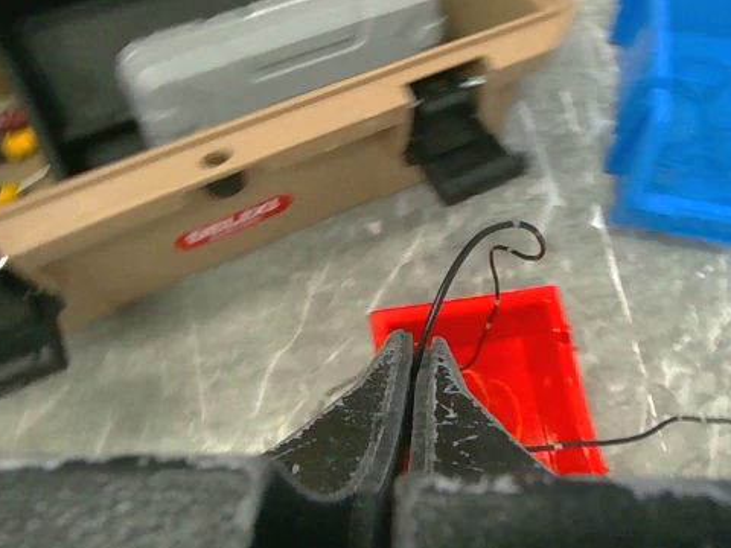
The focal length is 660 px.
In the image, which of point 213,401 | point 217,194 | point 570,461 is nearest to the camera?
point 217,194

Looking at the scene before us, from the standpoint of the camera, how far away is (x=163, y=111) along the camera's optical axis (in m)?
0.388

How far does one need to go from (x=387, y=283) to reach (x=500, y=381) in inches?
4.32

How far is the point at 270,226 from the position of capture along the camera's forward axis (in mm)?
468

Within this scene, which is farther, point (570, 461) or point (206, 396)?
point (206, 396)

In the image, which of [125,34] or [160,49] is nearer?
[160,49]

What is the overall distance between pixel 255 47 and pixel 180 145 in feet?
0.301

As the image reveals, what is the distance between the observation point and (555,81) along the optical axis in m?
0.559

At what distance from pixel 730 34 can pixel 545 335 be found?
369 mm

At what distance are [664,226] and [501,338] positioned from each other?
0.149 meters

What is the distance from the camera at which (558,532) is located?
0.102 feet

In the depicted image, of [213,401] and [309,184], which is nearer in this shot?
[309,184]

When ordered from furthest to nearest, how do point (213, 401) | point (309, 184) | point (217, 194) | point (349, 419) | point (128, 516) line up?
point (213, 401) → point (309, 184) → point (217, 194) → point (349, 419) → point (128, 516)

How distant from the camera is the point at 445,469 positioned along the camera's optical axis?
3.01 inches

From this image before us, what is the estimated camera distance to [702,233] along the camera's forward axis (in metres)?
0.471

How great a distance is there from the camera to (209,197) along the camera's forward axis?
37.8cm

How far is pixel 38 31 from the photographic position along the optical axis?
0.469 m

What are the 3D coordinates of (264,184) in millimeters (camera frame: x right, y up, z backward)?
(-60, 54, -409)

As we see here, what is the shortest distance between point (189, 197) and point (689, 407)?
368 millimetres

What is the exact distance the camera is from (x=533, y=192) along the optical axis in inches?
20.44

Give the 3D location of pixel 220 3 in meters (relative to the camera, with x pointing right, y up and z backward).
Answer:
(-0.103, 0.195, -0.489)

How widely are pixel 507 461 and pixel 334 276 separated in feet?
1.373

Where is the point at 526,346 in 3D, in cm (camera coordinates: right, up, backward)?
(11.5, -5.2, -45.9)
